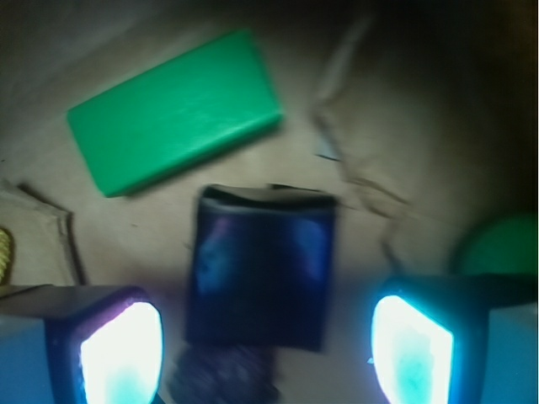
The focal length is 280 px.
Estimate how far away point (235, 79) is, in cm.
8.0
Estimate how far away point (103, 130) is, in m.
0.08
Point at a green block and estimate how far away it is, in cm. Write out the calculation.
Position in the image: (208, 100)
Edge pixels: (84, 156), (266, 74)
Apparent size = sqrt((266 - 84)**2 + (156 - 74)**2) = 200 px
Physical size ~ 5.9 cm
Depth = focal length * physical size / apparent size = 280 * 5.9 / 200 = 8.3 cm
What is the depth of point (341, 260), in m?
0.10
